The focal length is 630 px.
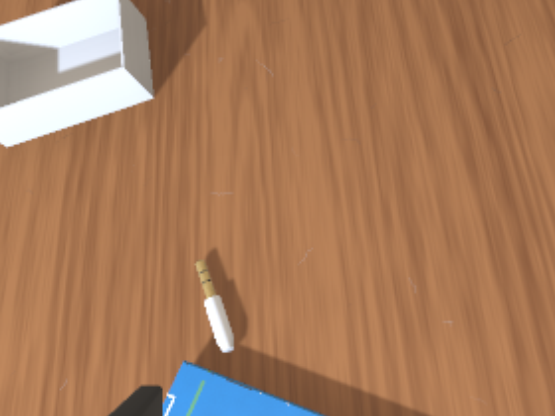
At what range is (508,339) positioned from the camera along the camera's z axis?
386 mm

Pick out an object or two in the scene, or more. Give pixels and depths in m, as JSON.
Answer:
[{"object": "tray", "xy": [58, 62], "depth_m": 0.592}, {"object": "plug", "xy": [215, 310], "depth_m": 0.449}]

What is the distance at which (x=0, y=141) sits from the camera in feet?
1.861

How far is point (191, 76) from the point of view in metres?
0.543

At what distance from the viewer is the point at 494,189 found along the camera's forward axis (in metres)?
0.421
